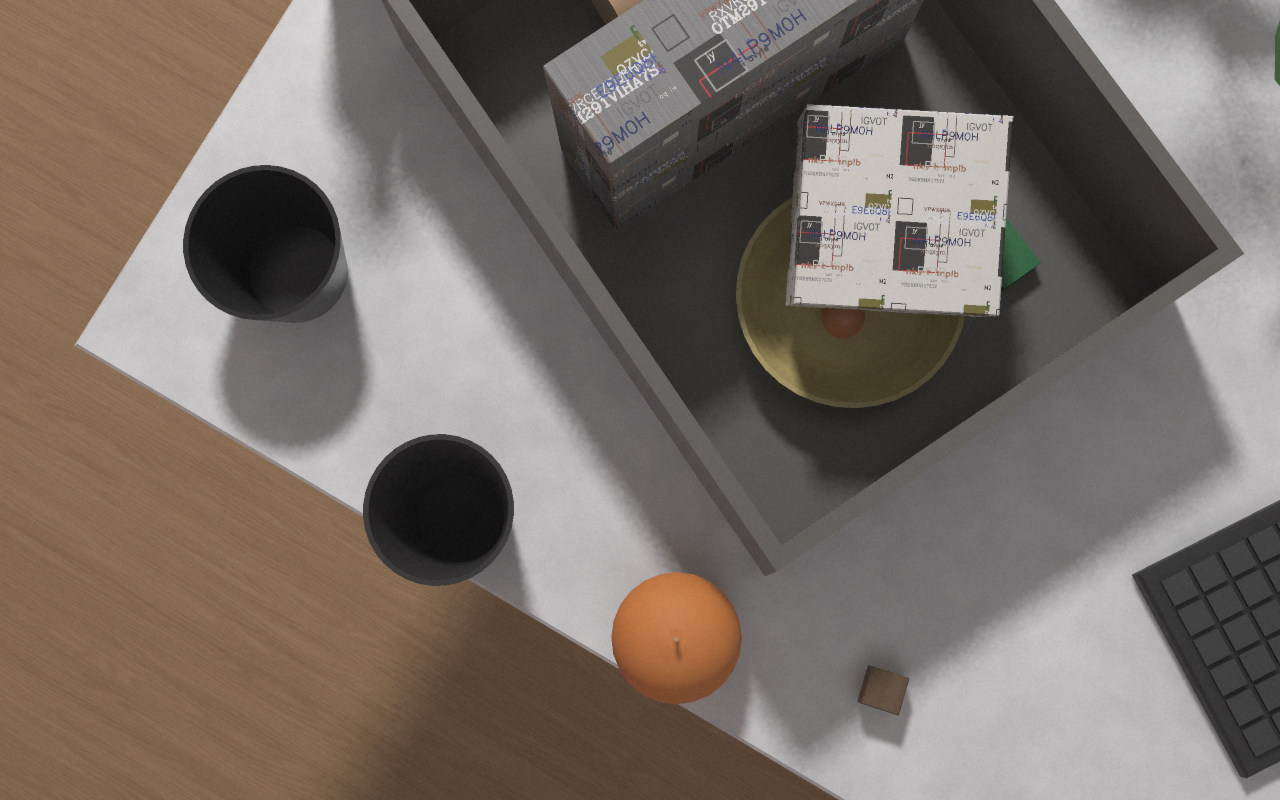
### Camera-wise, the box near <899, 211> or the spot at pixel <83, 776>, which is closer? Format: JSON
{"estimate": "box near <899, 211>"}

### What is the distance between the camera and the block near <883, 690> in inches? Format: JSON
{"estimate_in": 35.2}

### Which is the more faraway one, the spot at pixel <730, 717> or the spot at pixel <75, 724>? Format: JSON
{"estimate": "spot at pixel <75, 724>"}

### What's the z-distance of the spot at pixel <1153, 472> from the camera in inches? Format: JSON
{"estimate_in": 36.6}

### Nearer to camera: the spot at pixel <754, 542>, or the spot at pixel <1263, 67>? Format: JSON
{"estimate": "spot at pixel <754, 542>"}

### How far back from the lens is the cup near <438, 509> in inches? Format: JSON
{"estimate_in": 36.8}

